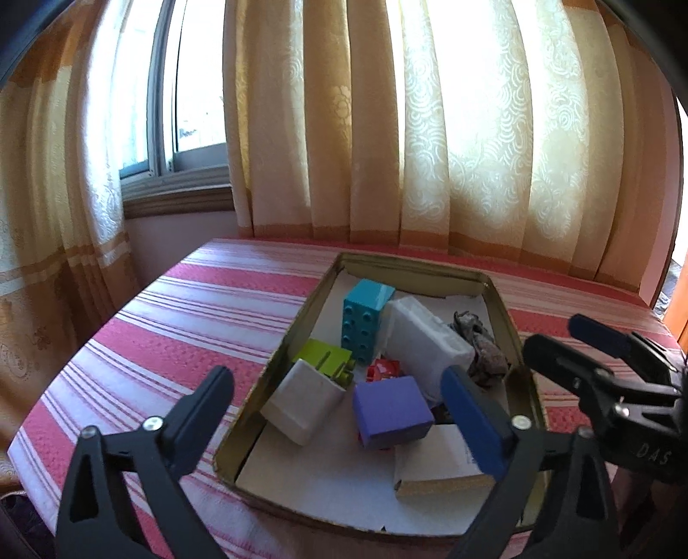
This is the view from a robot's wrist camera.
the surface at column 422, row 115 depth from viewpoint (centimetres): 32
more distant: the surface at column 193, row 332 or the surface at column 499, row 125: surface at column 499, row 125
distance from camera to the surface at column 406, row 199 (centimetres): 41
line length the surface at column 403, row 121 to the surface at column 499, row 125 (centimetres): 17
